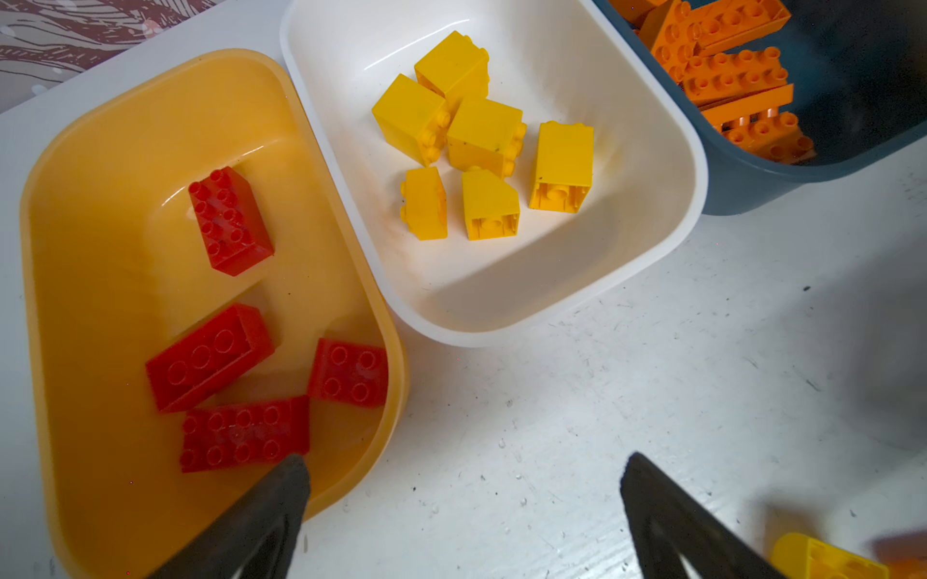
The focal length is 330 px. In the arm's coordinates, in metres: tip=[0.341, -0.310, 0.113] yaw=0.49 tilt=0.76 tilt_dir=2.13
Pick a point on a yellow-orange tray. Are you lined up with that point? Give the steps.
Yellow-orange tray: pixel (100, 200)
Where the gripper would land if lowered straight down: (473, 427)
Gap right in the picture ~ -0.242 m
Gap up in the picture ~ 0.133 m
Picture right, in the arm's axes = (cos(yaw), sin(yaw)) = (cos(0.49), sin(0.49)) = (0.882, 0.471)
Picture up, in the arm's axes = (-sin(yaw), cos(yaw)) = (-0.471, 0.882)
Move = gap right * picture right + gap up * picture up = -0.242 * (0.882, 0.471) + 0.133 * (-0.471, 0.882) = (-0.276, 0.003) m
Goal = tip + move = (0.341, -0.310) + (-0.276, 0.003) = (0.065, -0.307) m
Distance to move = sqrt((-0.276)**2 + 0.003**2) = 0.276 m
Lined up (within 0.02 m)? 0.276 >= 0.02, so no
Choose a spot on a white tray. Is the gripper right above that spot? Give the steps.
White tray: pixel (626, 200)
Where the gripper would land if lowered straight down: (473, 427)
Gap right in the picture ~ 0.097 m
Gap up in the picture ~ 0.123 m
Picture right, in the arm's axes = (cos(yaw), sin(yaw)) = (cos(0.49), sin(0.49)) = (0.882, 0.471)
Picture up, in the arm's axes = (-sin(yaw), cos(yaw)) = (-0.471, 0.882)
Move = gap right * picture right + gap up * picture up = 0.097 * (0.882, 0.471) + 0.123 * (-0.471, 0.882) = (0.028, 0.154) m
Goal = tip + move = (0.341, -0.310) + (0.028, 0.154) = (0.369, -0.156) m
Distance to move = sqrt(0.028**2 + 0.154**2) = 0.157 m
Lined up (within 0.02 m)? 0.157 >= 0.02, so no
